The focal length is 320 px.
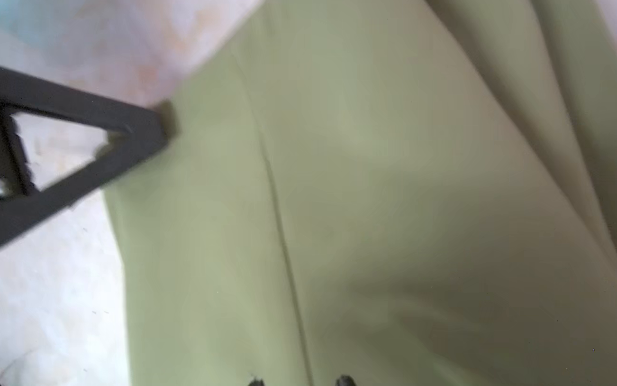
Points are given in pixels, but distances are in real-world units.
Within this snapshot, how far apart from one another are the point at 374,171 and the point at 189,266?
0.103 m

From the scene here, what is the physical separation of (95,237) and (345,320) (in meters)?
0.217

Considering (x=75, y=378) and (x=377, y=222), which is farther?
(x=75, y=378)

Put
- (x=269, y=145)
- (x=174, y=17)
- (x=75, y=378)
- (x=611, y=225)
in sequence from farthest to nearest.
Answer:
(x=75, y=378), (x=174, y=17), (x=269, y=145), (x=611, y=225)

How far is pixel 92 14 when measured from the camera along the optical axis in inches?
10.03

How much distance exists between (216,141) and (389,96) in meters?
0.089

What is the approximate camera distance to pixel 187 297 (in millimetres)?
158

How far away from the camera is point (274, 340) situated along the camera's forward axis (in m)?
0.131

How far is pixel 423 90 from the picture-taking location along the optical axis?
0.344 feet

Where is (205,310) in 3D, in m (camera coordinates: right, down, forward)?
(-0.050, 0.054, 0.151)

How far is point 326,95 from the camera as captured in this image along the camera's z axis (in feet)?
0.400

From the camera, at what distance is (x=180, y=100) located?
18.6 cm

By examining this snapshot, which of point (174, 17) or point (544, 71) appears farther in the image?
point (174, 17)

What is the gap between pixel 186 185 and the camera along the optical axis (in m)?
0.166

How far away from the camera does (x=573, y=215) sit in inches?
3.52

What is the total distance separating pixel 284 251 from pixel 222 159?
0.054 metres

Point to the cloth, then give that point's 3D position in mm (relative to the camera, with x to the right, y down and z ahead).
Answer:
(398, 190), at (30, 0, 108)

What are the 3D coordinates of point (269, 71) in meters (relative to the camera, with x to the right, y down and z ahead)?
(-0.018, -0.050, 0.148)
